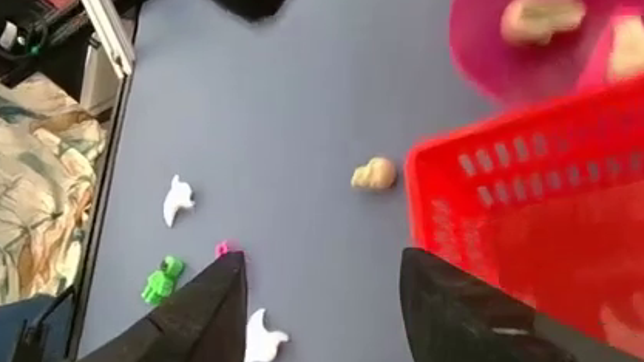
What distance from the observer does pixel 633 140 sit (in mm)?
197

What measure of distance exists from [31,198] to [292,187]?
1.967 meters

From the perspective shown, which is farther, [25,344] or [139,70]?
[139,70]

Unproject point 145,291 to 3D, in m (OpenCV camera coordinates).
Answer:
(-0.120, 0.075, 0.329)

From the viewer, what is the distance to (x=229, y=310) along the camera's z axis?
0.080 meters

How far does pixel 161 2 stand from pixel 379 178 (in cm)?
38.3

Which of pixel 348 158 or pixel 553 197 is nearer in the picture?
pixel 553 197

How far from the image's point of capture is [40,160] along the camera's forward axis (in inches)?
77.15

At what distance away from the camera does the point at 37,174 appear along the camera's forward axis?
194.3 centimetres

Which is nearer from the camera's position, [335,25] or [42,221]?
[335,25]

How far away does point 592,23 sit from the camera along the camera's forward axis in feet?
0.836

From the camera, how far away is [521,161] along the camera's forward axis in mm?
209

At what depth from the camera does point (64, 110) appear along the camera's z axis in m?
2.056

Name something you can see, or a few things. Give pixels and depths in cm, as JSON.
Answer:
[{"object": "red basket", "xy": [586, 226], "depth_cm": 21.7}, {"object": "bench", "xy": [292, 87], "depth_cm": 35.4}]

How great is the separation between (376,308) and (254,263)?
0.288ft

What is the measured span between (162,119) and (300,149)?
0.165m

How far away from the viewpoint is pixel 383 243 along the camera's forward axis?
0.264 metres

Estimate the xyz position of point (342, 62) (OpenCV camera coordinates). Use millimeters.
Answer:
(12, -78, 338)
